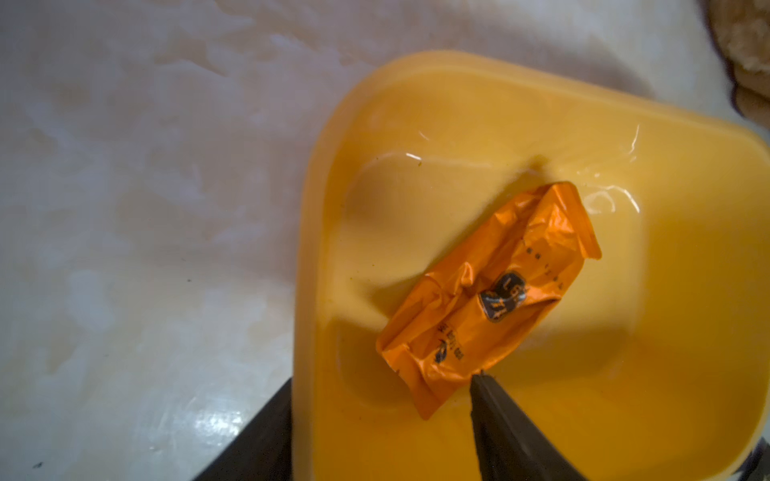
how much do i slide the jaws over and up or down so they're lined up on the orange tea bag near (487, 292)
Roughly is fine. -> 50mm right and 4mm up
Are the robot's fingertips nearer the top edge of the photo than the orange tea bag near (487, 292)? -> no
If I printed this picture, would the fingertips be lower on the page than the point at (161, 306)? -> yes
